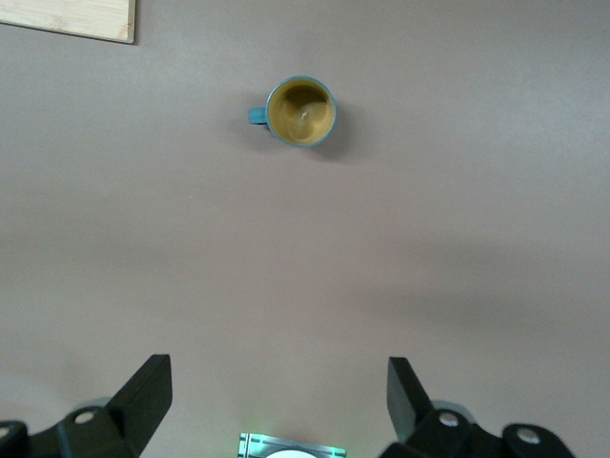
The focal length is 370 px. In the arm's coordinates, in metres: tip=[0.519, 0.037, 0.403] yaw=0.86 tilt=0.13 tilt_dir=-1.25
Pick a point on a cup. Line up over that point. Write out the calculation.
Cup: at (299, 112)
Spot straight below the gripper: (314, 210)
Gap right in the picture: about -0.020 m
Gap up in the picture: about 0.143 m
Picture right, in the arm's axes = (cos(yaw), sin(yaw)) = (cos(0.86), sin(0.86)) = (0.652, 0.758)
Picture up, in the arm's axes = (-sin(yaw), cos(yaw)) = (-0.758, 0.652)
Move = gap right * picture right + gap up * picture up = -0.020 * (0.652, 0.758) + 0.143 * (-0.758, 0.652) = (-0.121, 0.078) m
Target = tip + move = (0.519, 0.037) + (-0.121, 0.078) = (0.398, 0.115) m
Distance to move = sqrt((-0.121)^2 + 0.078^2) = 0.144 m
Lined up before the move (within 0.02 m)? 0.144 >= 0.02, so no
